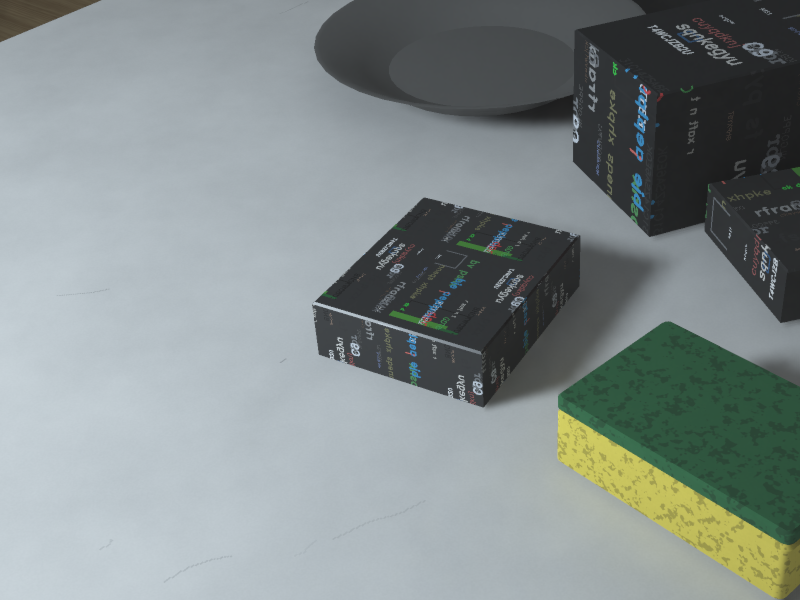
As the crow flies, the box at pixel (449,299) to the sponge at pixel (695,449) is 12.5 centimetres.
From where the picture was taken, the plate at pixel (461,50) is about 73.8 centimetres away.
The camera depth at the sponge at pixel (695,449) is 40.9 centimetres.
Of the spot at pixel (558,65) and the box at pixel (449,299), the lower depth value goes to the box at pixel (449,299).
From the look of it, the spot at pixel (462,497) is 44.2 centimetres from the camera.
